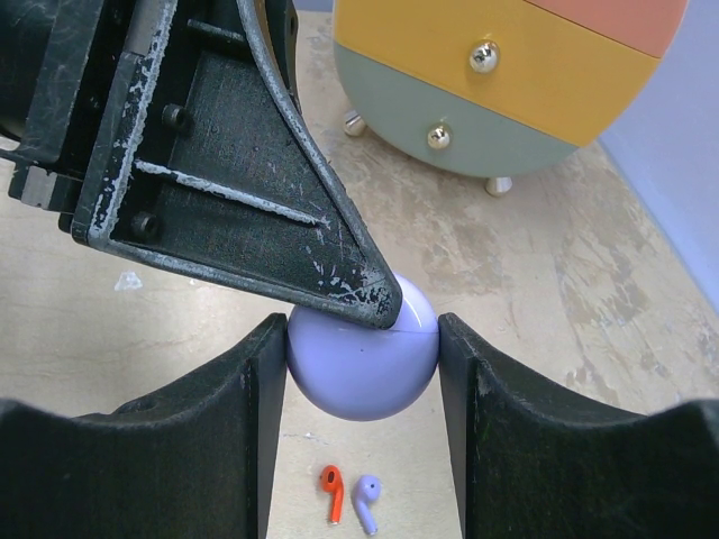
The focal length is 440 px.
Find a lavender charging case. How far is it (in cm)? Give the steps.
Position in the image: (357, 373)
Edges: (293, 377), (437, 330)
Size in the image = sqrt((437 - 293)^2 + (377 - 330)^2) = 151 px
True size ≈ 4.7 cm
Depth = focal length * true size / size in the image = 440 * 4.7 / 151 = 13.7 cm
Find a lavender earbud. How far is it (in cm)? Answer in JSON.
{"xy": [367, 487], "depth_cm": 26.9}
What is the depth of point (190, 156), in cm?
12.0
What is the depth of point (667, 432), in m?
0.040
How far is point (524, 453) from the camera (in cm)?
6.7
